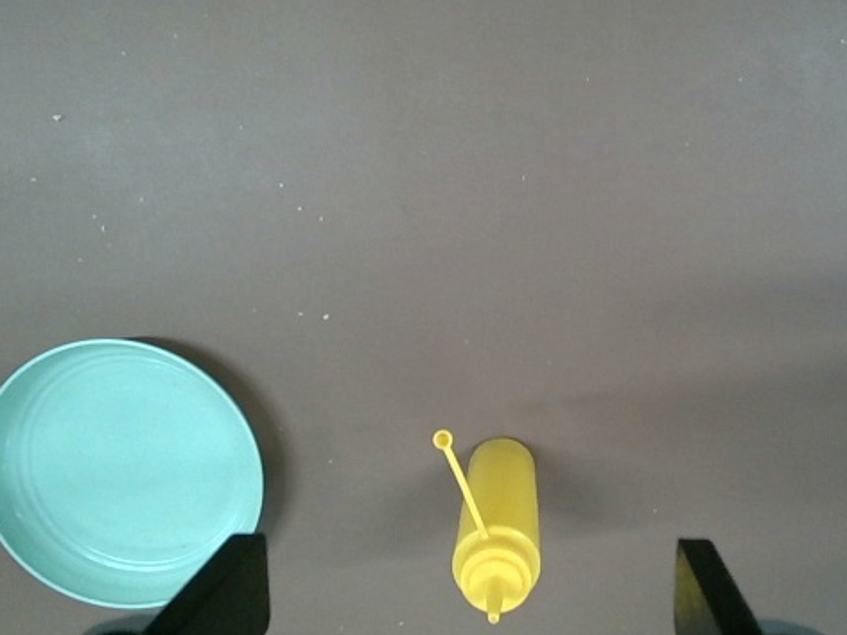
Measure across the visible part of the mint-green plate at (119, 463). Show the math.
True size ≈ 19.0 cm
Edges: (11, 551), (215, 384)
Size in the image = √((215 - 11)² + (551 - 384)²) = 264 px
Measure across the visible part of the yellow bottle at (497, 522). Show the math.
True size ≈ 4.6 cm
Edges: (460, 528), (537, 516)
Size in the image = √((537 - 460)² + (528 - 516)²) = 78 px
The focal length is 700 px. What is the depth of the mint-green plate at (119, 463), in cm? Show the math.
Distance = focal length · true size / size in the image = 700 · 19.0 / 264 = 50.4 cm
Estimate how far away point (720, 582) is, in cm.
12.7
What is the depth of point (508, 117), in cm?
46.9
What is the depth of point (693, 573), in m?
0.131
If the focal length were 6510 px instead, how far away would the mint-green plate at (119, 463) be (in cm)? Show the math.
Distance = focal length · true size / size in the image = 6510 · 19.0 / 264 = 468.5 cm
